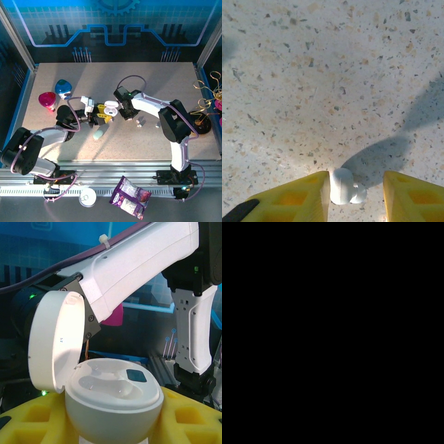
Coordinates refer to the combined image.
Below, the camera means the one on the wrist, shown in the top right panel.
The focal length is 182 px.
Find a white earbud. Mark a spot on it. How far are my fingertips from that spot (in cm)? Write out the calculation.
Where the fingertips would meet: pixel (356, 180), depth ≈ 9.3 cm
White earbud: pixel (343, 186), depth ≈ 9.6 cm
Ahead = object depth − fingertip depth = 9.6 − 9.3 = 0.3 cm
Right of the fingertips ≈ -0.7 cm
Down from the fingertips ≈ 0.5 cm
Straight-line distance = √(ahead² + right² + down²) = √(0.3² + (-0.7)² + 0.5²) = 0.9 cm
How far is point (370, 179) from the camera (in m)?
0.12
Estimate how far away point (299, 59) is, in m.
0.09
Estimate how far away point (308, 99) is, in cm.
9.8
